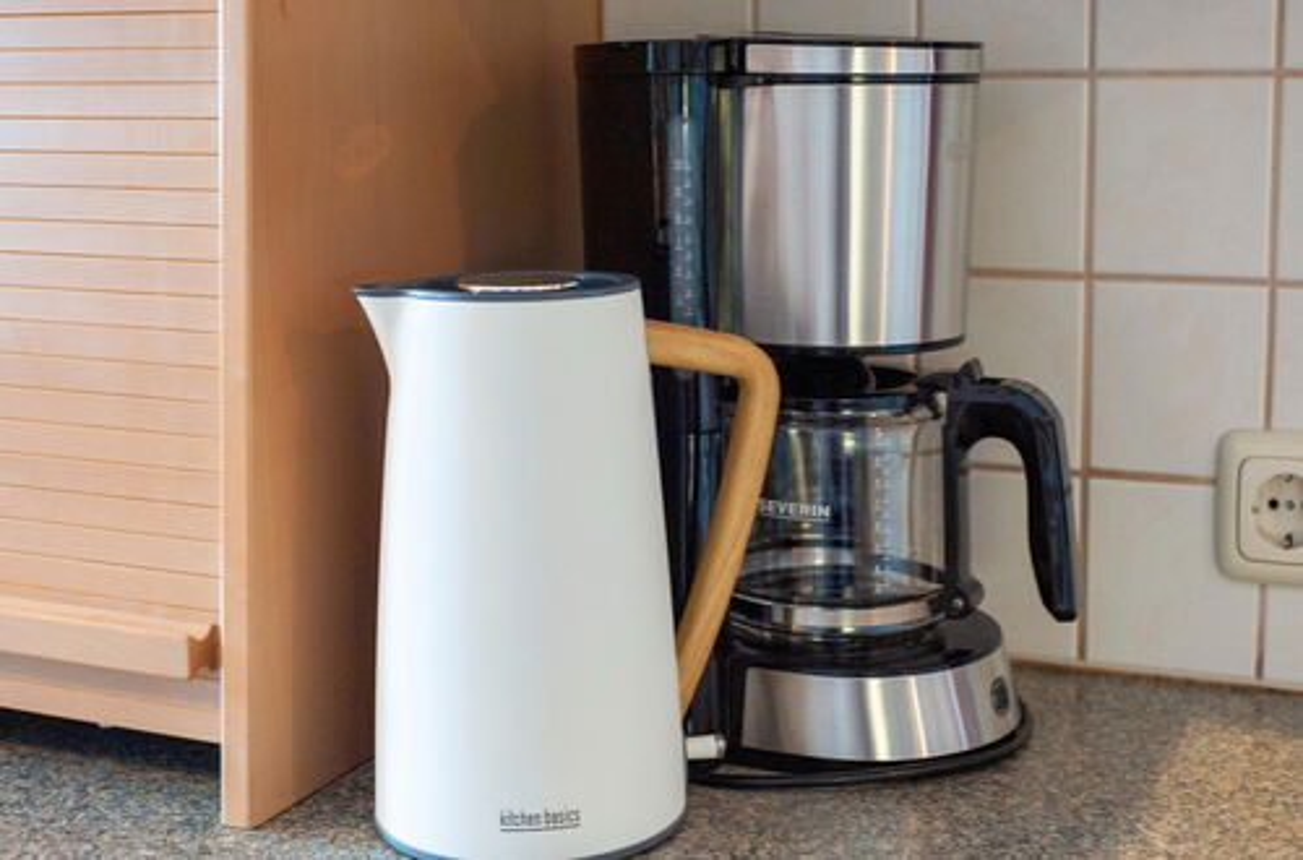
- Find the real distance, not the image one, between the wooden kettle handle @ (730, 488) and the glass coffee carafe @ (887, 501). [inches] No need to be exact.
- About 5 in.
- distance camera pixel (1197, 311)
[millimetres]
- About 1508 mm.
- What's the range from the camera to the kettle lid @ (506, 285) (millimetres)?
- About 1285 mm.
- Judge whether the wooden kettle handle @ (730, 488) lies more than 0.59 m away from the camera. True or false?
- True.
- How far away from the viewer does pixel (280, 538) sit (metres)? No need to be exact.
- About 1.34 m.
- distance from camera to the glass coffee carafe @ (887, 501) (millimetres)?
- About 1431 mm.
